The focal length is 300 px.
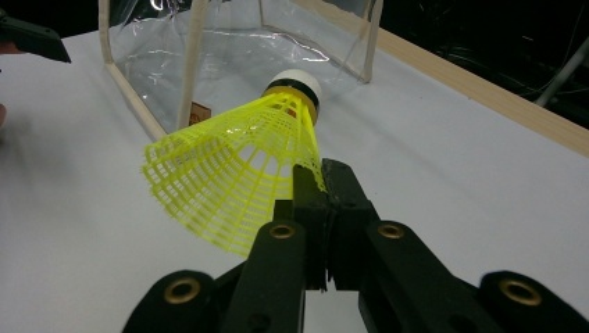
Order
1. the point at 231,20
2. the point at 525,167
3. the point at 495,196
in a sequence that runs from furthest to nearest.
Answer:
the point at 231,20 → the point at 525,167 → the point at 495,196

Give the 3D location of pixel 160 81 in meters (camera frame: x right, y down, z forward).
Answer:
(-0.154, -0.098, 0.347)

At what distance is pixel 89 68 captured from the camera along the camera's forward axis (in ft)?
1.186

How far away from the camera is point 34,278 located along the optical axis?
198mm

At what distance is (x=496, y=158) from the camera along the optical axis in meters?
0.291

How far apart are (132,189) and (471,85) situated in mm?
433

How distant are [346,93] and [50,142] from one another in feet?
0.996

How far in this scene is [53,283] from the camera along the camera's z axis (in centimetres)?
19.7

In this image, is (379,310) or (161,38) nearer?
(379,310)

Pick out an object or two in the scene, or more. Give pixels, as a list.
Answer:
- yellow shuttlecock (236, 169)

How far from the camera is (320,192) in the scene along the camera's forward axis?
0.293ft

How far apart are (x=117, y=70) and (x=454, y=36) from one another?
6.420 feet

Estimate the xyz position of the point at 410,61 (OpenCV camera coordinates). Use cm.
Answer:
(17.4, -15.6, 44.9)

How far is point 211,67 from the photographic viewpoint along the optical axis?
0.375 metres

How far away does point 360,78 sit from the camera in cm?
37.0

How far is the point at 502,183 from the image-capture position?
0.270 metres

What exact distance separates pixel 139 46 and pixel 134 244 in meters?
0.269

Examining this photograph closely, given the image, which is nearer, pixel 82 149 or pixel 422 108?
pixel 82 149
